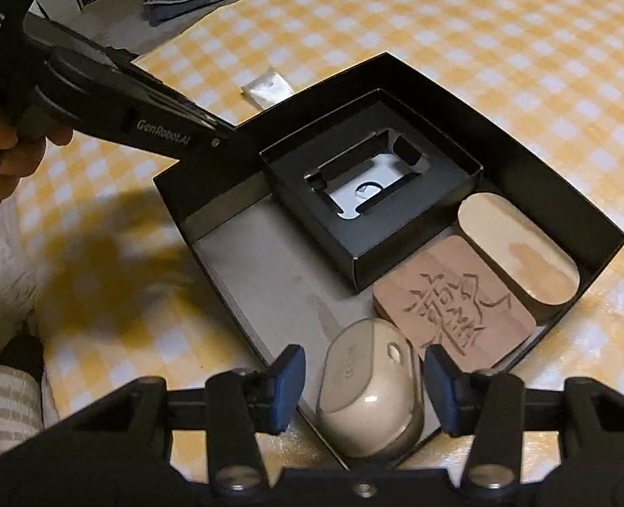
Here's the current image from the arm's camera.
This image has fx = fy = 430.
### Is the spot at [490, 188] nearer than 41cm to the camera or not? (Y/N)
Y

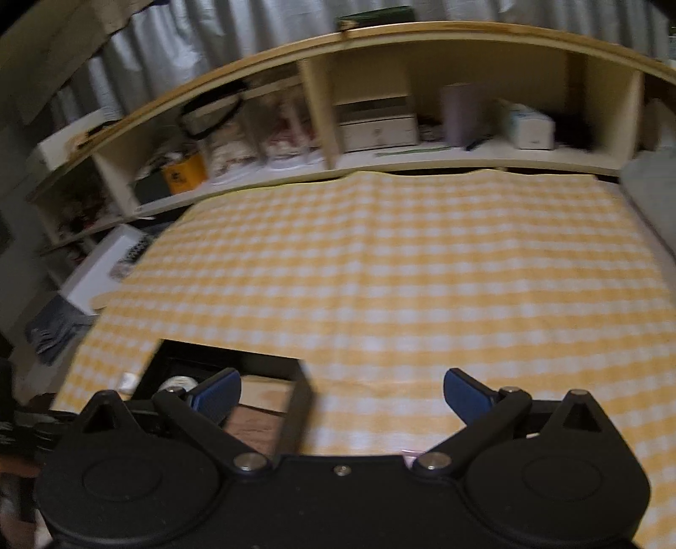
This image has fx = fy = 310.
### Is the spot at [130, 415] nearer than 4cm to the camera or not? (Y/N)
N

